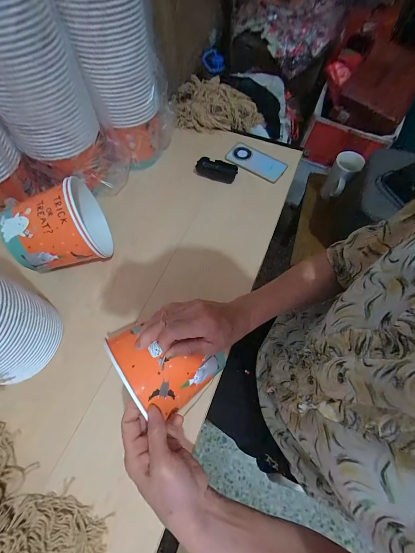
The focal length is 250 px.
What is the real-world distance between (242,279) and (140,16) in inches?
20.27

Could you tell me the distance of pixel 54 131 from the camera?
44.6 cm

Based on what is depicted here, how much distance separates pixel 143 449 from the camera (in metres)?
0.286

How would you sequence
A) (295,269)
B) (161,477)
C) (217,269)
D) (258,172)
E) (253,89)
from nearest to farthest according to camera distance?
(161,477) → (295,269) → (217,269) → (258,172) → (253,89)

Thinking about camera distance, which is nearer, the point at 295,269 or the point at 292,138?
the point at 295,269

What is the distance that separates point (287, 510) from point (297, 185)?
147.3 centimetres

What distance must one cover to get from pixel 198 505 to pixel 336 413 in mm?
178

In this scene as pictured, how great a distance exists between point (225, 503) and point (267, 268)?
1.099 metres

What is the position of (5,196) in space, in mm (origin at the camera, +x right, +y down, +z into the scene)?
(-414, -164, 505)

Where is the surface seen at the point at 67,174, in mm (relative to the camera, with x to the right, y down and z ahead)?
(-309, -226, 542)

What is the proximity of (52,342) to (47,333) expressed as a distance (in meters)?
0.023

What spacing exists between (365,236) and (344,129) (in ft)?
3.485

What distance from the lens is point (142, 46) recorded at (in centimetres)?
44.5

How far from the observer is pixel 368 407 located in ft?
0.779

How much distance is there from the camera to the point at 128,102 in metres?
0.508

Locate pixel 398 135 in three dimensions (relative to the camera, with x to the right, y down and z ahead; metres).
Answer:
(0.909, -0.672, 1.173)

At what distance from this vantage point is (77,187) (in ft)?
1.644

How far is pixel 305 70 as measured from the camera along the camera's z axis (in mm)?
1461

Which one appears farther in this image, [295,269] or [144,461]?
[295,269]

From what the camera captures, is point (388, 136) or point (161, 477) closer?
point (161, 477)

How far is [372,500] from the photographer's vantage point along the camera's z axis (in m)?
0.215

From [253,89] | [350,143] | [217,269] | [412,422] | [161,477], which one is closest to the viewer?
[412,422]

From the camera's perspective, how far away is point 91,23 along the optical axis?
39.0 centimetres
